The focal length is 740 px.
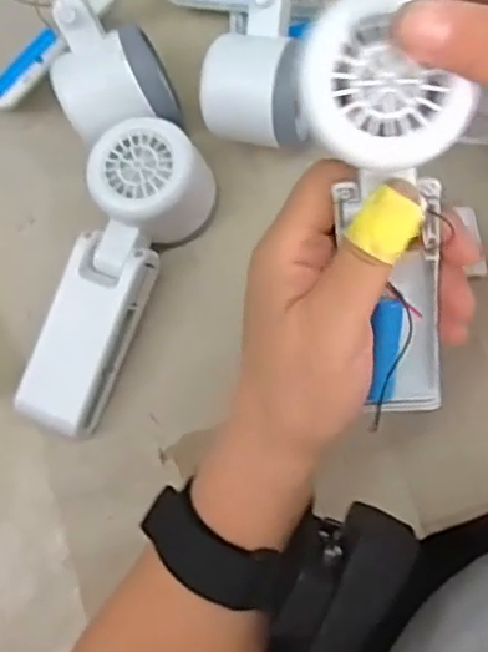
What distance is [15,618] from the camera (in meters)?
0.417

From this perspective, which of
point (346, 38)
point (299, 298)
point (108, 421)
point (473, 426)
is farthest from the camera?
point (108, 421)

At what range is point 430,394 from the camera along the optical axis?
314mm

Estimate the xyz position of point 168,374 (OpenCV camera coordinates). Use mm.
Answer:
(-40, 26, 426)

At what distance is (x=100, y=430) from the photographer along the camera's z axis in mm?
424

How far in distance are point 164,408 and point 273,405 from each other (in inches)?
6.37

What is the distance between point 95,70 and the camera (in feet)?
1.314

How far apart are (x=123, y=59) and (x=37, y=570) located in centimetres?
27.1

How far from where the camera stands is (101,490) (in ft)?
1.386

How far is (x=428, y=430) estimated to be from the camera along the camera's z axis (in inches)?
15.34

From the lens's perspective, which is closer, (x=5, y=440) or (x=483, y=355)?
(x=483, y=355)

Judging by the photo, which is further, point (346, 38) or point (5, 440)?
point (5, 440)

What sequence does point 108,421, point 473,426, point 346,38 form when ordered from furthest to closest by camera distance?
1. point 108,421
2. point 473,426
3. point 346,38

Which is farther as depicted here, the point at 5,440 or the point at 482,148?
the point at 5,440

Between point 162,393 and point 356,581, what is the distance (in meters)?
0.172

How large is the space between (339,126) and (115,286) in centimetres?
19.7

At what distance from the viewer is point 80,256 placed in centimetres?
40.7

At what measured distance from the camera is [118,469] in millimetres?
423

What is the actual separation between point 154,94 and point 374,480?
23.7 centimetres

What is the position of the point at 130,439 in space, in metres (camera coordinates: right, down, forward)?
(-0.059, 0.060, 0.424)

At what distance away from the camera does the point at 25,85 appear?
0.433 meters

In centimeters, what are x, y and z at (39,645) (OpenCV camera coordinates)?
(-10.1, 16.0, 41.3)

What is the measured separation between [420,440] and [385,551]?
0.105 meters
